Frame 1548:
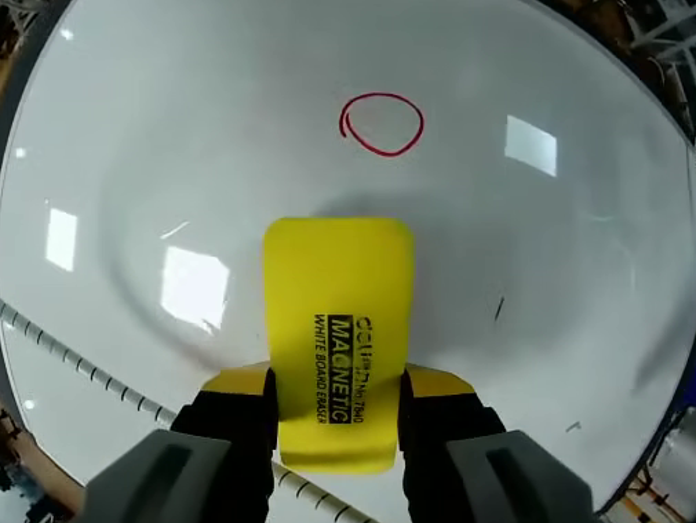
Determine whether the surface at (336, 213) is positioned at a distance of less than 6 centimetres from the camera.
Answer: no
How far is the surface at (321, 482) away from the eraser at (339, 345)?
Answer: 13.4 centimetres
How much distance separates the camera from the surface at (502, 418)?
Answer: 15.0 centimetres
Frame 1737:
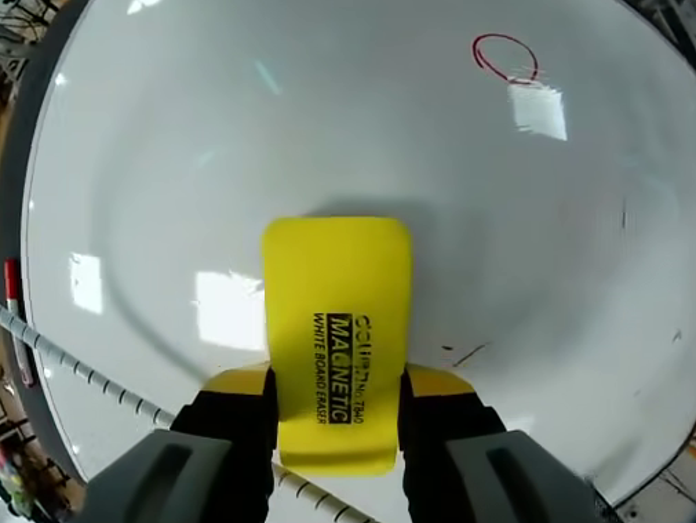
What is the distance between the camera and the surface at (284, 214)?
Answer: 12.0 centimetres
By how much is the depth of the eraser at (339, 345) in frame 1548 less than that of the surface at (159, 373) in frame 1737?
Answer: 3.9 centimetres
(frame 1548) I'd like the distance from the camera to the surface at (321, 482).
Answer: 15.0 centimetres
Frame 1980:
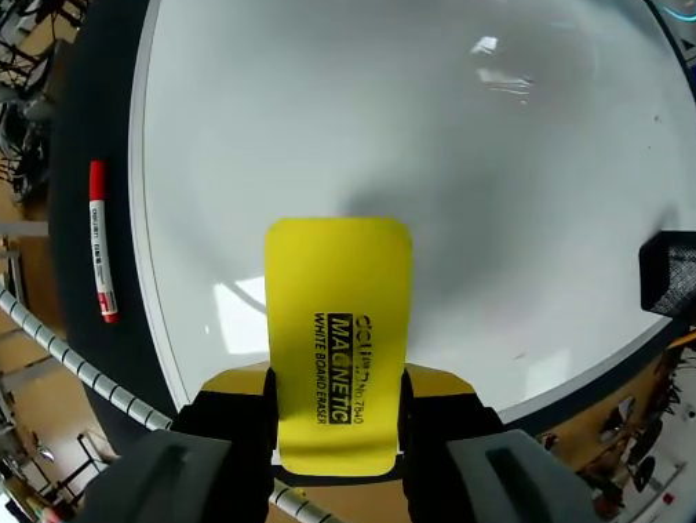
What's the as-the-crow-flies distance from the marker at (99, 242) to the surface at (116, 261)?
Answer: 2.3 centimetres
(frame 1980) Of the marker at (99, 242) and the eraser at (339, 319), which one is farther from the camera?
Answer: the marker
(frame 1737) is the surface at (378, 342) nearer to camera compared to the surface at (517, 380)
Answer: yes
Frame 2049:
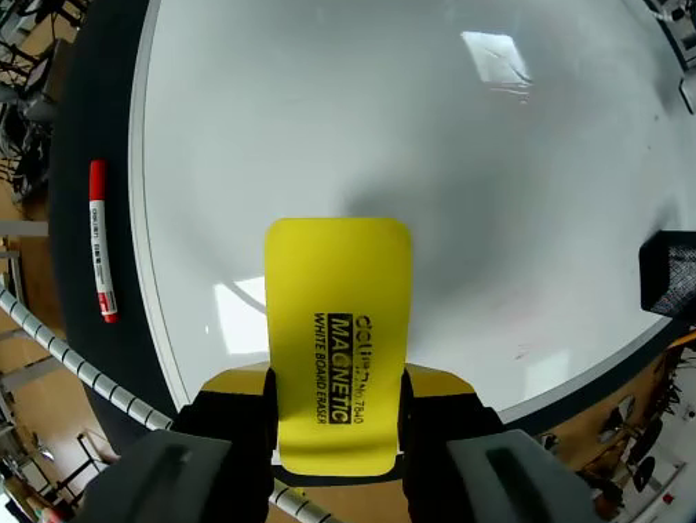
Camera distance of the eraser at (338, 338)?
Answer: 9.0 centimetres
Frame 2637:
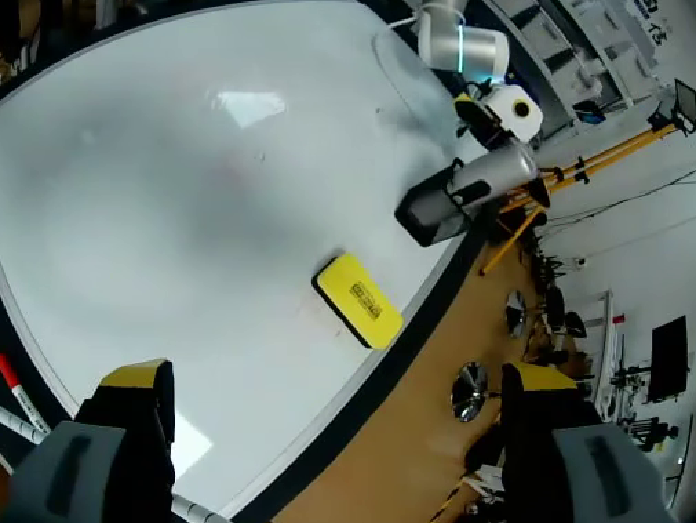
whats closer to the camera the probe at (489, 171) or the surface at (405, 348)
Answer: the probe at (489, 171)
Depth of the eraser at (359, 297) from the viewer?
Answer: 30.8 centimetres
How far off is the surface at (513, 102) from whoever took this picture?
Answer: 30.8 centimetres
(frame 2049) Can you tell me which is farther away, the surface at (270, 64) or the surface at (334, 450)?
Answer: the surface at (270, 64)
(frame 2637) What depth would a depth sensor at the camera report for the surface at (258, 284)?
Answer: 28.1 centimetres
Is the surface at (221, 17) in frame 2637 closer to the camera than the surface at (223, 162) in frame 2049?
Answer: no
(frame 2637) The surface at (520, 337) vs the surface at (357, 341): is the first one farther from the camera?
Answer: yes
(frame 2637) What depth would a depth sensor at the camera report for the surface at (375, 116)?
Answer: 43.0 centimetres
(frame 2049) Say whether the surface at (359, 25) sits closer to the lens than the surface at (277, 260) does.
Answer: no
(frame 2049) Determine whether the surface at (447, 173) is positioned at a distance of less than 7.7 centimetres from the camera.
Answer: no
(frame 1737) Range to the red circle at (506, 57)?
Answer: 10.8 centimetres
